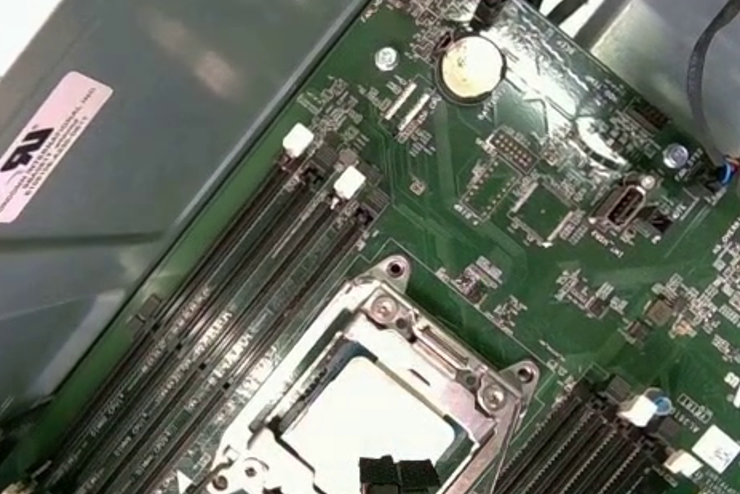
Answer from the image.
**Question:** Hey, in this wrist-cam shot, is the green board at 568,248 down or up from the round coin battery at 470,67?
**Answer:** down

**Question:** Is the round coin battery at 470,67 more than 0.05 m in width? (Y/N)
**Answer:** N

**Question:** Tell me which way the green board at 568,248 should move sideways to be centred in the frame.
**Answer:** left

